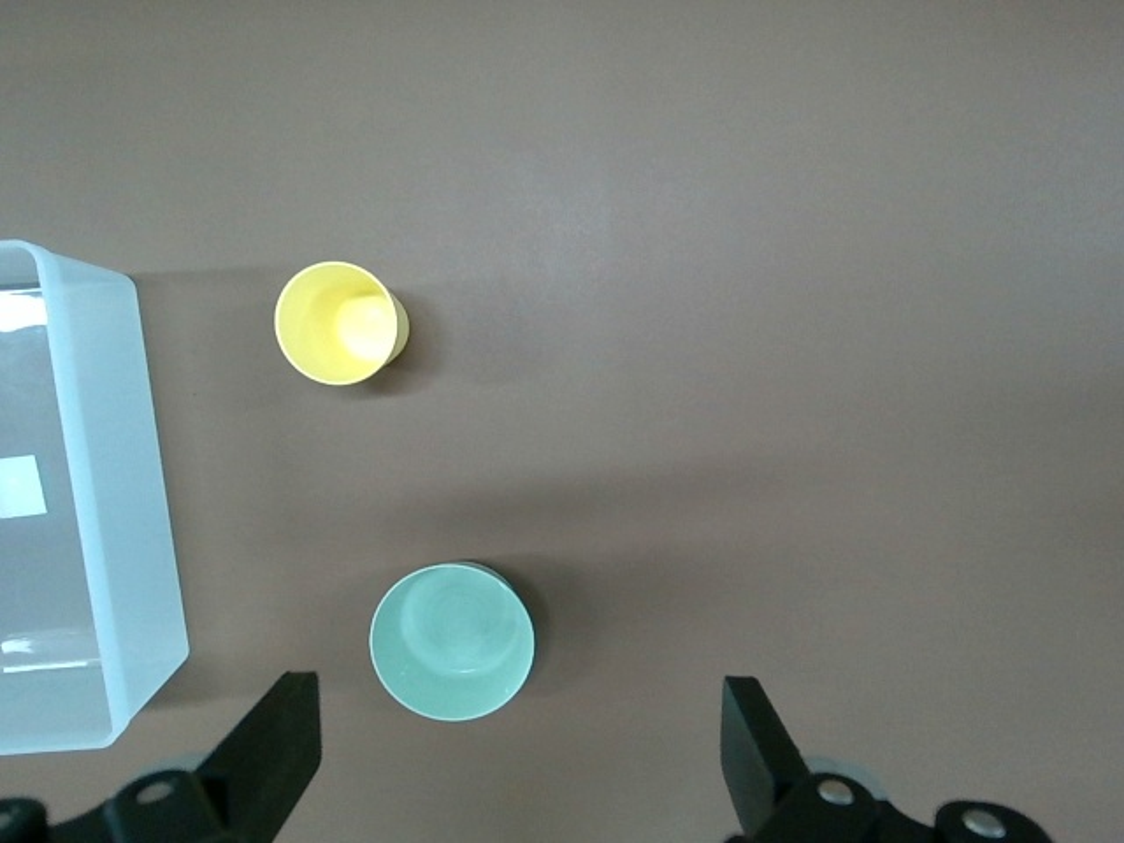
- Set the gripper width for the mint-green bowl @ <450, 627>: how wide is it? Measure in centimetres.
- I'd put it at 12.3 centimetres.
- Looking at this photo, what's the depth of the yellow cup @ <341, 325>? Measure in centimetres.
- I'd say 49.9 centimetres.
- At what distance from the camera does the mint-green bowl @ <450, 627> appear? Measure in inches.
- Somewhere near 21.4 inches.
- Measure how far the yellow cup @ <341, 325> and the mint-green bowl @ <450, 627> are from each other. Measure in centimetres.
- 25.0 centimetres or so.
